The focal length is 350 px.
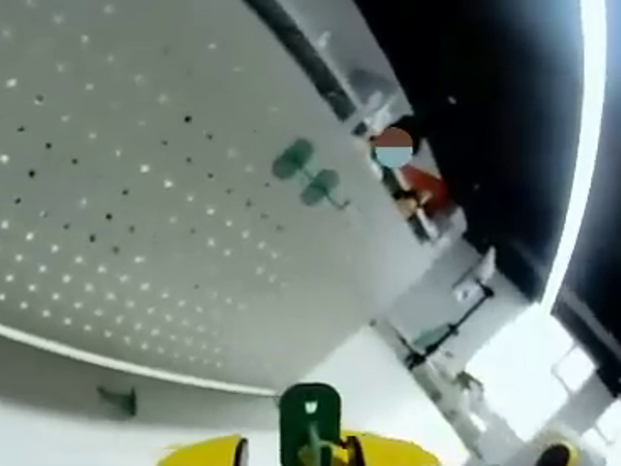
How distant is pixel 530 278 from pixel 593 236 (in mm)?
1869

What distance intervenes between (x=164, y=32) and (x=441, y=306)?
514.5 cm

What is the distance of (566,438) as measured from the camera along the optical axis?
0.425ft

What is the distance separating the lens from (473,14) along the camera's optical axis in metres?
2.06

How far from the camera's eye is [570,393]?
366.7 cm

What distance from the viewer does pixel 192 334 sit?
39.8 cm

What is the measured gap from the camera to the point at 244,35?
0.758 feet

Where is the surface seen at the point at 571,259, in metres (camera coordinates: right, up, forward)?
(3.161, -0.225, 3.434)

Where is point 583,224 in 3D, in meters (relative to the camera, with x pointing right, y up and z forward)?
(2.835, 0.175, 2.891)

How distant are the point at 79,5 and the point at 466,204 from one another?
5.00 meters

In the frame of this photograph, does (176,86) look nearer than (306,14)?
Yes

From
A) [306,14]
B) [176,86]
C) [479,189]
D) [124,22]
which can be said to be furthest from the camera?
[479,189]

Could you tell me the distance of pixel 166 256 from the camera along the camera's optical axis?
1.030 ft

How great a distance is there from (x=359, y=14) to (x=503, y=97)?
1460 millimetres

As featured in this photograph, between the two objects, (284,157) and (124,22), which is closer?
(124,22)

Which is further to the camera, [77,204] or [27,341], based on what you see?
[27,341]

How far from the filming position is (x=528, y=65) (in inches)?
82.42

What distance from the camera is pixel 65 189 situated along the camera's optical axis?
225 mm

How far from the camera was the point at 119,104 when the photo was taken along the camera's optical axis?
0.21 m

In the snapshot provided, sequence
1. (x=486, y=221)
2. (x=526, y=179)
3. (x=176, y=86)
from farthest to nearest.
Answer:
(x=486, y=221) > (x=526, y=179) > (x=176, y=86)

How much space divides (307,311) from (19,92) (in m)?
0.43

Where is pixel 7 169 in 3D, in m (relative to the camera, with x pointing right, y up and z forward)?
(-0.220, 0.055, 0.187)

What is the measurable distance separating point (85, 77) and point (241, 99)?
121 millimetres
